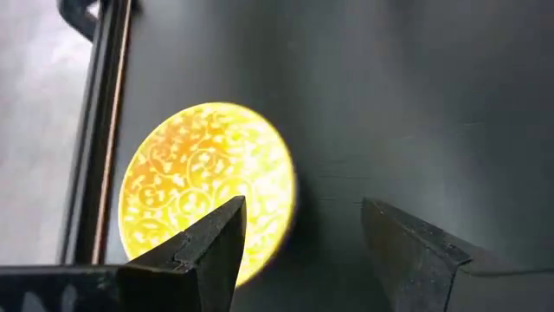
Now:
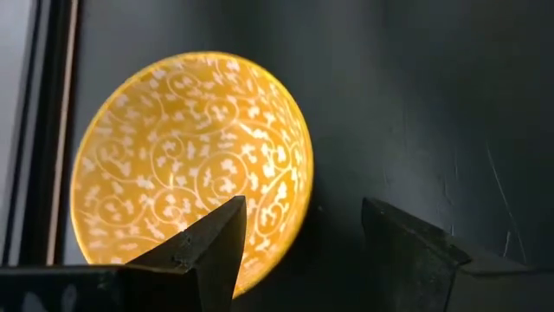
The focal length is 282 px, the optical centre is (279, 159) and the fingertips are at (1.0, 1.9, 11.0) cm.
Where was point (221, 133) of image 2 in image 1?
[245, 161]
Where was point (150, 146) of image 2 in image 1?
[190, 154]
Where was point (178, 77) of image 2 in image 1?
[223, 115]
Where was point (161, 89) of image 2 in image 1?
[208, 119]
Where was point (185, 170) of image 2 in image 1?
[210, 180]
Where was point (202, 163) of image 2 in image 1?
[224, 180]
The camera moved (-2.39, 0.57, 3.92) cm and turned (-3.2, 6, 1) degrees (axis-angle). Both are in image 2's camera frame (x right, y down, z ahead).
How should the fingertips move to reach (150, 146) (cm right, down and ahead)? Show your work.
Match in image 1: (190, 154)
Lens distortion: small
Corrected for the turn = (190, 154) rotated by (3.2, -6, -1) degrees = (156, 140)
Disparity in x = 156 - 150 = 6 px, too small to triangulate
Depth: about 16.6 cm
Right of the camera = (x - centre x) * depth / focal length = (150 - 279) * 16.6 / 282 = -7.6 cm
Down from the camera = (y - centre y) * depth / focal length = (146 - 159) * 16.6 / 282 = -0.8 cm
Offset = (right, down, depth) - fingertips = (-7.6, -0.8, 16.6) - (1.0, 1.9, 11.0) = (-8.6, -2.7, 5.6) cm
Would the fingertips close on that exact spot? no
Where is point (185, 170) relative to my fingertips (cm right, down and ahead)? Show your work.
Match in image 1: (210, 180)
Lens distortion: small
Corrected for the turn = (210, 180) rotated by (3.2, -6, -1) degrees = (178, 166)
Disparity in x = 178 - 185 = -7 px, too small to triangulate
Depth: about 17.5 cm
Right of the camera = (x - centre x) * depth / focal length = (185 - 279) * 17.5 / 282 = -5.8 cm
Down from the camera = (y - centre y) * depth / focal length = (170 - 159) * 17.5 / 282 = 0.7 cm
Offset = (right, down, depth) - fingertips = (-5.8, 0.7, 17.5) - (1.0, 1.9, 11.0) = (-6.8, -1.2, 6.5) cm
Would the fingertips close on that exact spot? no
